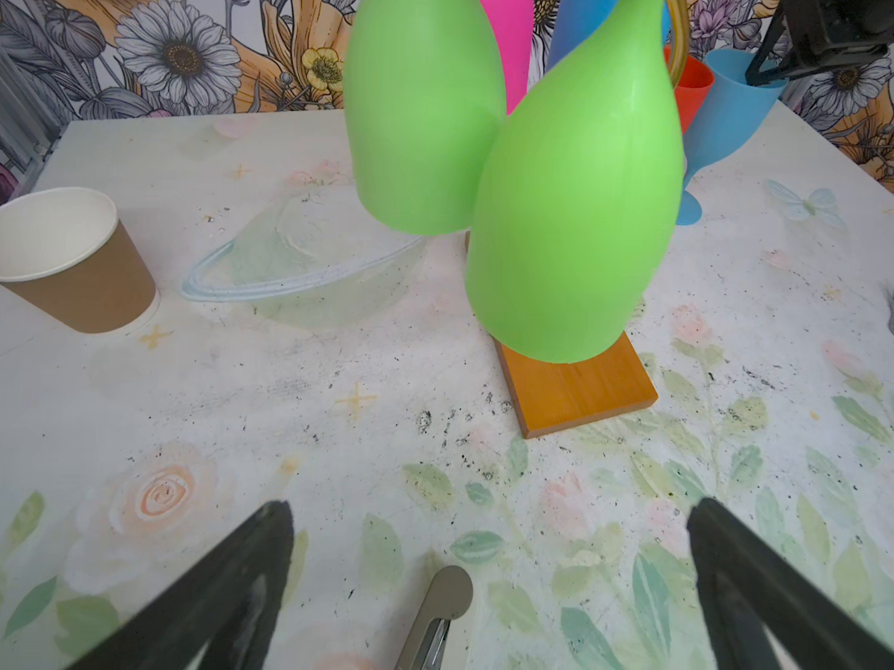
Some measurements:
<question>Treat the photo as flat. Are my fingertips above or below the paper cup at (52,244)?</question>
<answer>Below.</answer>
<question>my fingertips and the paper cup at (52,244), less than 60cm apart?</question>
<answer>Yes.</answer>
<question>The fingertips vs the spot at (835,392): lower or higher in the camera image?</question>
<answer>Lower.</answer>
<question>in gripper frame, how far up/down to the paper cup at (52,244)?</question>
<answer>Down: 2.7cm.</answer>
